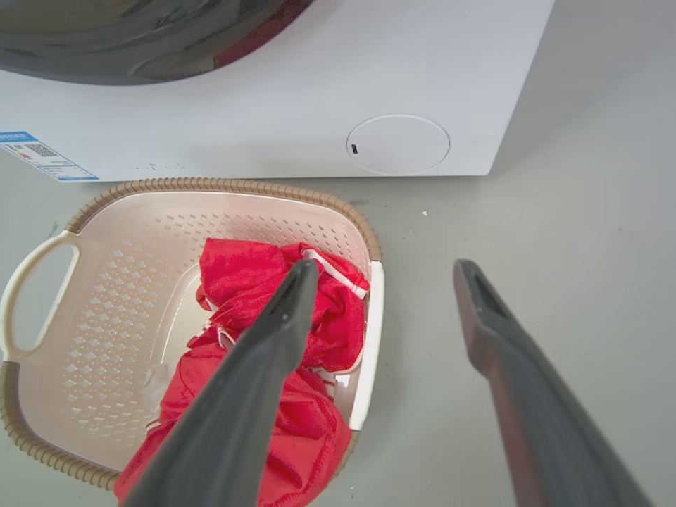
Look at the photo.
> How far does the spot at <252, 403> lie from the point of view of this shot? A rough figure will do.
Around 8 cm
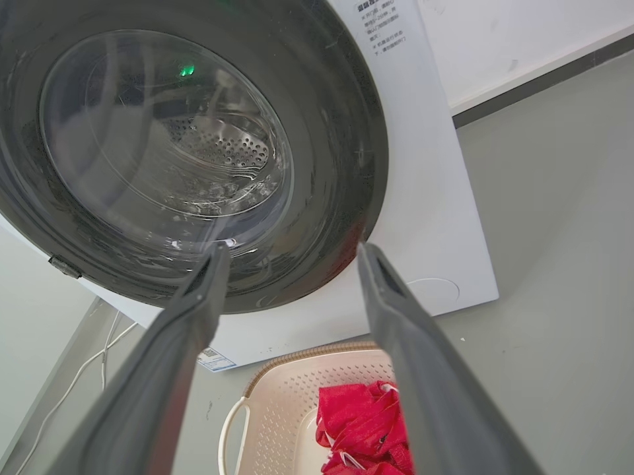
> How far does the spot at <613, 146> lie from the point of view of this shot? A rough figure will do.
Around 69 cm
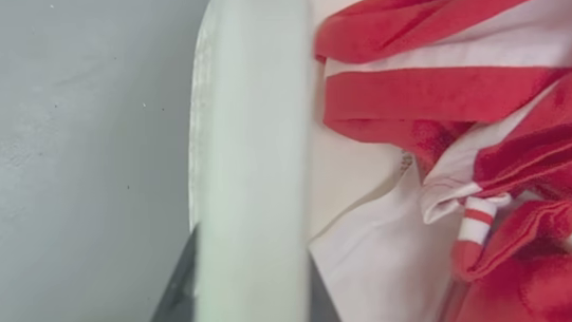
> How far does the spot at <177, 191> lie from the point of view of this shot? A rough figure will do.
Around 44 cm
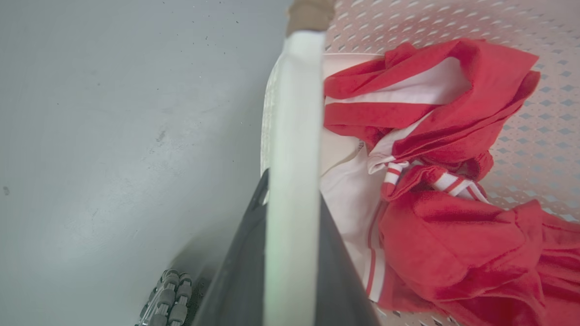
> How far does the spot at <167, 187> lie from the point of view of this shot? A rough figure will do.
Around 42 cm
